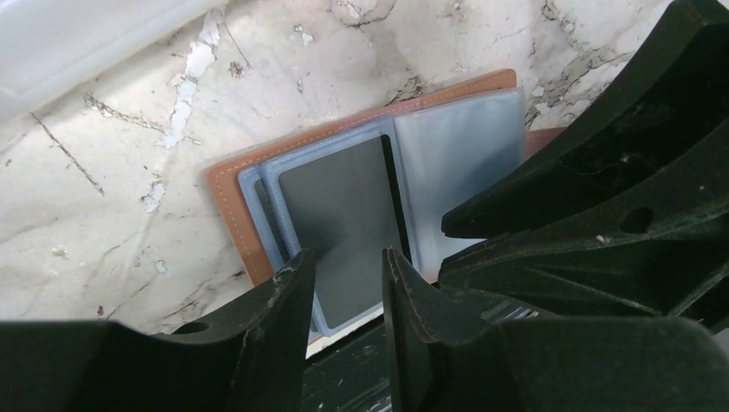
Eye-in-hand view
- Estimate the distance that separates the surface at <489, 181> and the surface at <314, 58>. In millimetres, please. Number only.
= 104
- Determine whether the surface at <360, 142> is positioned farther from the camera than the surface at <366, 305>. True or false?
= False.
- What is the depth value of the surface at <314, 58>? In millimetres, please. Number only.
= 152
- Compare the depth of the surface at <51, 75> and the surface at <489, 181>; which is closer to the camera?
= surface at <51, 75>
